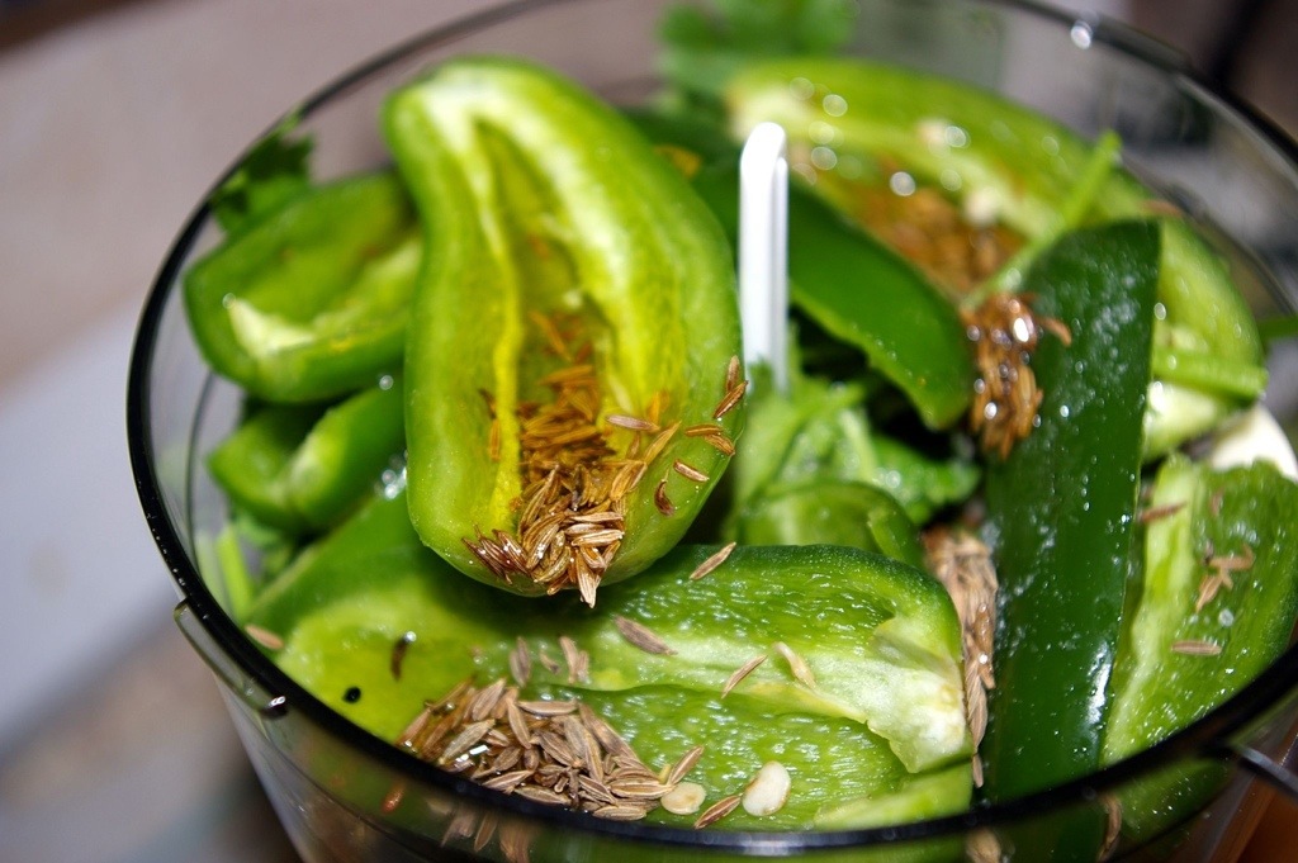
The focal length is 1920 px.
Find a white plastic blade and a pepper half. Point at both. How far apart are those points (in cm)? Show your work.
White plastic blade: pixel (764, 249), depth ≈ 21.1 cm
Pepper half: pixel (658, 662), depth ≈ 18.7 cm
Gap across the image ≈ 4.4 cm
Depth gap = 21.1 − 18.7 = 2.4 cm
Distance = √(gap across the image² + depth gap²) = √(4.4² + 2.4²) = 5.0 cm
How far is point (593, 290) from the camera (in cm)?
20.7
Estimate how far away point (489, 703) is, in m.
0.188
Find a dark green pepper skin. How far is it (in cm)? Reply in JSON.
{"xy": [1071, 518], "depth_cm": 19.7}
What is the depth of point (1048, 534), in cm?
19.8
